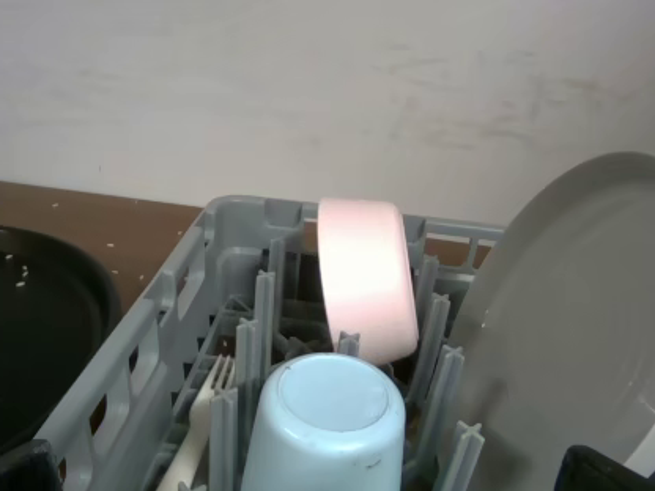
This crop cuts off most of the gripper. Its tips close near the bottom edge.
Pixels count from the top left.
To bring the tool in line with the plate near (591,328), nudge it right.
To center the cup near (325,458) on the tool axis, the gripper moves 0.8 cm right and 6.2 cm down.
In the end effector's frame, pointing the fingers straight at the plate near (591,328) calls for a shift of 13.9 cm right and 5.1 cm down.
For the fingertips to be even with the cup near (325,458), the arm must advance 6.8 cm.
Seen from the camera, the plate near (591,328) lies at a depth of 24.6 cm.
